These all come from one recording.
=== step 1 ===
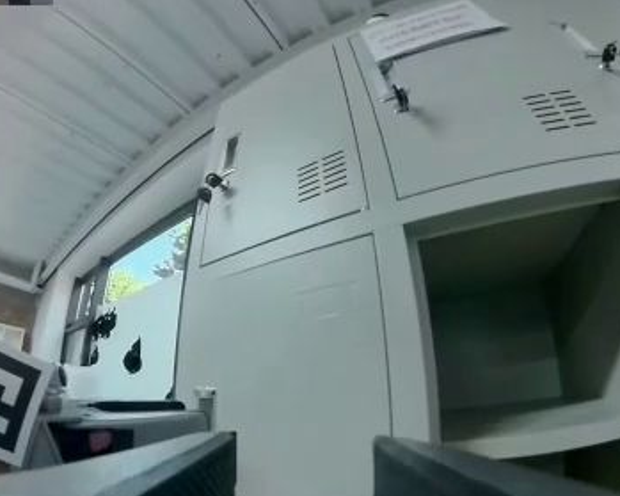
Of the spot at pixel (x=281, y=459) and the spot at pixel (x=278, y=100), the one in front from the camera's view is the spot at pixel (x=281, y=459).
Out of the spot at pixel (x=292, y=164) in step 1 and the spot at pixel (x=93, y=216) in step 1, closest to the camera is the spot at pixel (x=292, y=164) in step 1.
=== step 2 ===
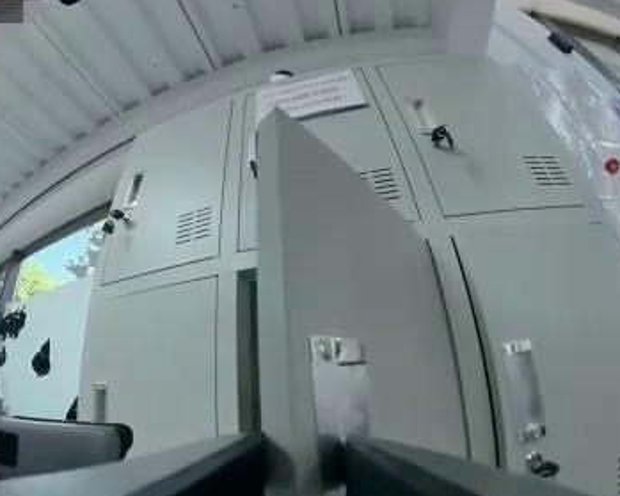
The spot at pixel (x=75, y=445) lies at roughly 9 centimeters from the camera.
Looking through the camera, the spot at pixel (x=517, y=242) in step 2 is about 31 centimeters away.
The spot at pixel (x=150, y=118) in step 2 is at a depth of 144 centimeters.
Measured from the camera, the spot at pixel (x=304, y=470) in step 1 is 19 centimeters away.
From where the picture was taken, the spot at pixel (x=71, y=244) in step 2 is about 177 centimeters away.
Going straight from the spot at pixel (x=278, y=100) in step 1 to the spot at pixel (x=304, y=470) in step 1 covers 57 centimeters.
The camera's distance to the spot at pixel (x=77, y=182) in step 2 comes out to 153 centimeters.
